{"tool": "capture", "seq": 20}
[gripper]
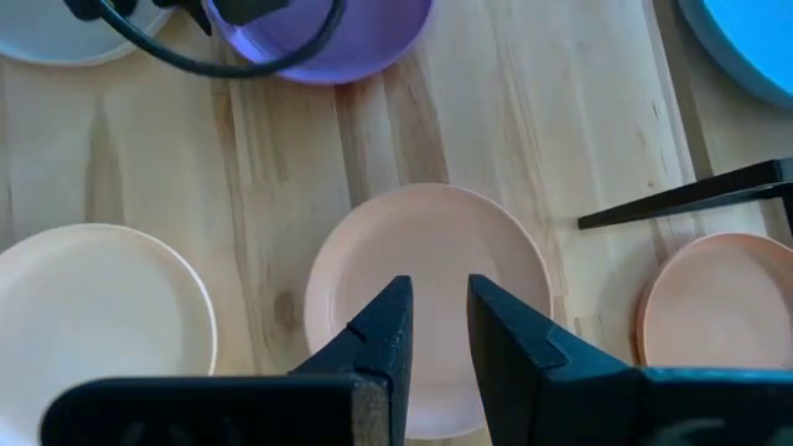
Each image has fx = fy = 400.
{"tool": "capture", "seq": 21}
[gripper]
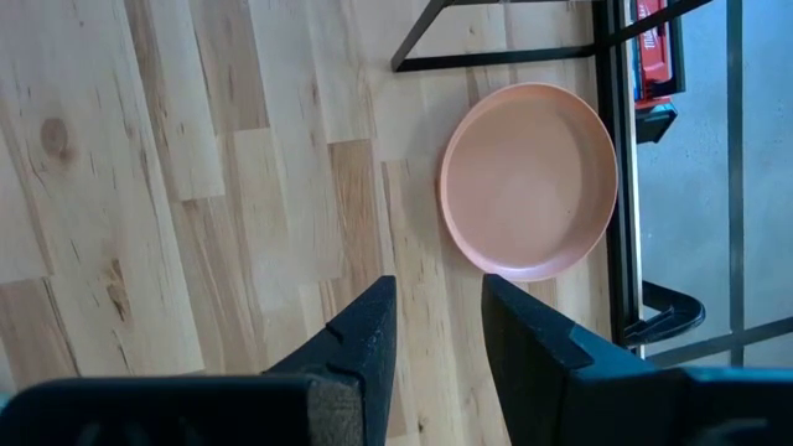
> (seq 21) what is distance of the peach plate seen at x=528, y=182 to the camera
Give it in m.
roughly 0.398 m
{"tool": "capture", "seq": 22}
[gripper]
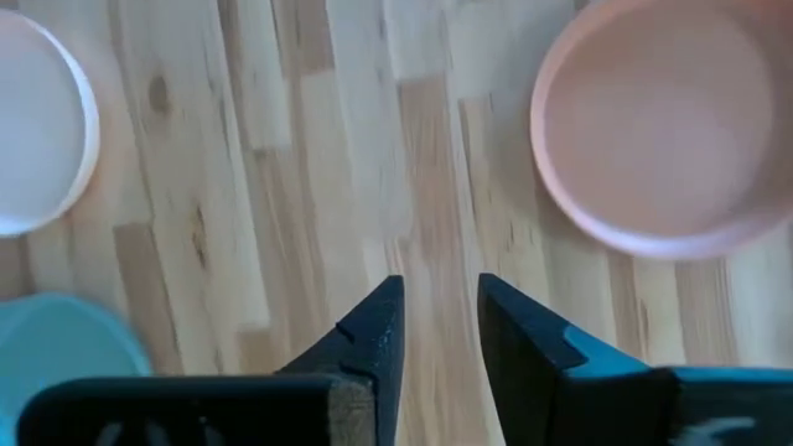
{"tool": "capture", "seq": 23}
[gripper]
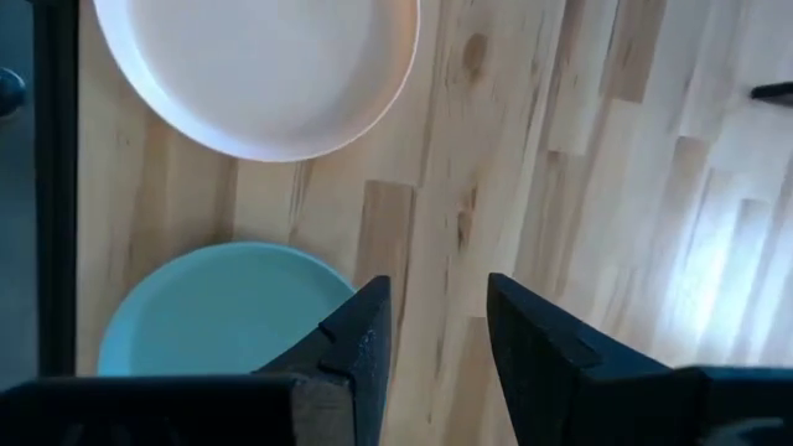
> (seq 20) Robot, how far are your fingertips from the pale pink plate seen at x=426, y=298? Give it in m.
roughly 0.236 m
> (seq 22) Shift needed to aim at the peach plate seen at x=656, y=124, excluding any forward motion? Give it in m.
right: 0.165 m, then up: 0.023 m
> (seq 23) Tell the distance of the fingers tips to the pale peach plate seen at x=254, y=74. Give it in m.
roughly 0.219 m
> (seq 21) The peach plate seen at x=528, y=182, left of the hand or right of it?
right
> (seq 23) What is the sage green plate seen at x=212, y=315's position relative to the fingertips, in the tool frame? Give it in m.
left: 0.147 m, then down: 0.105 m, then forward: 0.148 m
